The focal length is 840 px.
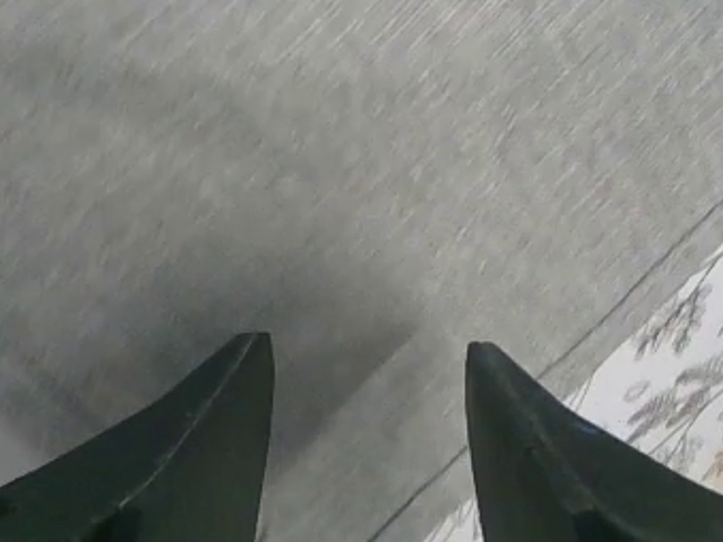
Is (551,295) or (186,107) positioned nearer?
(186,107)

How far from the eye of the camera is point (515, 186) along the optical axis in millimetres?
164

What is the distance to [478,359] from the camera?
0.128 m

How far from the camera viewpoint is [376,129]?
147mm

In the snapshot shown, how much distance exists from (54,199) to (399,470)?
9.2cm

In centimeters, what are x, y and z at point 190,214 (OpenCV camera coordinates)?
(-2.8, -0.9, 13.8)

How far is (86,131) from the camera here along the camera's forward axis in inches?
4.98

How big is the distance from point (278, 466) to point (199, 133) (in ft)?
0.224

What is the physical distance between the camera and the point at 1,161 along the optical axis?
12.3 centimetres

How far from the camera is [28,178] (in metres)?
0.126

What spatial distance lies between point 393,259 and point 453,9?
4.6 centimetres

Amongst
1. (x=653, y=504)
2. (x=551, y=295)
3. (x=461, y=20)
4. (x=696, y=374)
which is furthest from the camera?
(x=696, y=374)

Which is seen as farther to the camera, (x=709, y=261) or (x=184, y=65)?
(x=709, y=261)

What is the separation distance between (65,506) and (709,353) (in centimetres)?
17.6

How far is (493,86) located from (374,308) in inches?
1.86

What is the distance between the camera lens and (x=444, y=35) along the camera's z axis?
146 millimetres

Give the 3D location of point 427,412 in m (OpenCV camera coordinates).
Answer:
(0.014, 0.030, 0.176)

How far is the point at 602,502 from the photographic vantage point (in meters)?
0.076

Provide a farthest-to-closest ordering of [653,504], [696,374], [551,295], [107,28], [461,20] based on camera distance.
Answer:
1. [696,374]
2. [551,295]
3. [461,20]
4. [107,28]
5. [653,504]

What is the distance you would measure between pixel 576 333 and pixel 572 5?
0.072 meters

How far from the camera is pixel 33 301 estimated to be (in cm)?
13.3

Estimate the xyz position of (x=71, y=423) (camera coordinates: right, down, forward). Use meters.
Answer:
(-0.049, 0.026, 0.143)

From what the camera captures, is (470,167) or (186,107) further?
(470,167)
